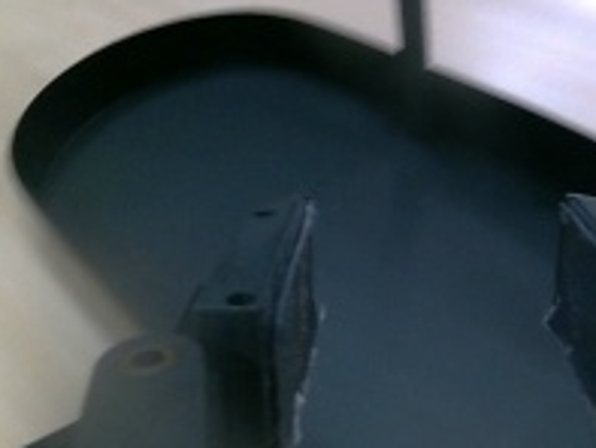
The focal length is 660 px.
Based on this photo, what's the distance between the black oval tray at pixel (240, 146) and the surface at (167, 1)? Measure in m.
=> 0.179 metres
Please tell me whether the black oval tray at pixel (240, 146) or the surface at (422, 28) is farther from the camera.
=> the black oval tray at pixel (240, 146)
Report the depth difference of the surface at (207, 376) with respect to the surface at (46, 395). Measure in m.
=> -0.159 metres
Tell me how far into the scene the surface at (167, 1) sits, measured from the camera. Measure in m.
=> 0.436 metres
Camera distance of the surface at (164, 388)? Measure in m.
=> 0.066 metres
